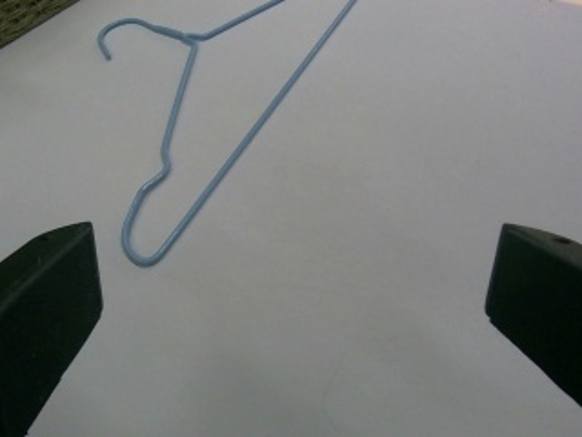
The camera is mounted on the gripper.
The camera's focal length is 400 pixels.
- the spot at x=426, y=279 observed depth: 224 millimetres
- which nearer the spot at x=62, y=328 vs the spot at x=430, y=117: The spot at x=62, y=328
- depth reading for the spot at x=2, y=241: 239 millimetres
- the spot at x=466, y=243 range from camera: 236 millimetres
